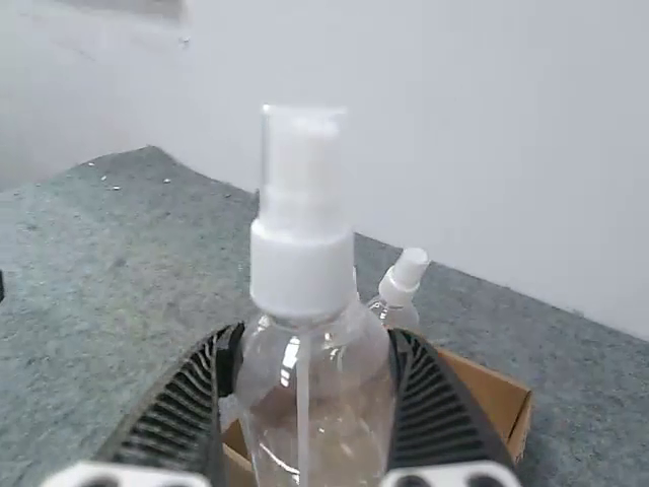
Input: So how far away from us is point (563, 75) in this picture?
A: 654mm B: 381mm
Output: B
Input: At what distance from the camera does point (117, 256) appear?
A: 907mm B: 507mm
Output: B
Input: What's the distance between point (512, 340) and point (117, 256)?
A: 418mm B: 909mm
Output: A
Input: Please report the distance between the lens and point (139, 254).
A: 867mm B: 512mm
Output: B
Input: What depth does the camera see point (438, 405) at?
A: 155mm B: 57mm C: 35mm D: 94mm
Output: D
